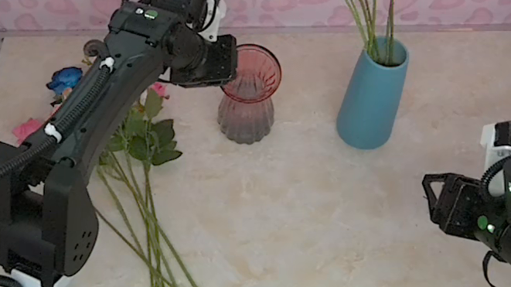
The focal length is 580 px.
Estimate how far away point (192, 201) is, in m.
0.976
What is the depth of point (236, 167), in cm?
102.4
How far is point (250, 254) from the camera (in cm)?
92.1
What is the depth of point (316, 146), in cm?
105.8
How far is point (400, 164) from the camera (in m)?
1.037
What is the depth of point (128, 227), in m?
0.936
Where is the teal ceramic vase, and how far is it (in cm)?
(366, 119), 103.4 cm
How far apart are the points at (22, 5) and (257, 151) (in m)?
0.588
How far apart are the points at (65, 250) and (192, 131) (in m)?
0.546
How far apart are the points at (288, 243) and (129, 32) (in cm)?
48.0
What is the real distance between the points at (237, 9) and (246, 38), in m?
0.063
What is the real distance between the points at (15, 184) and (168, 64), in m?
0.213
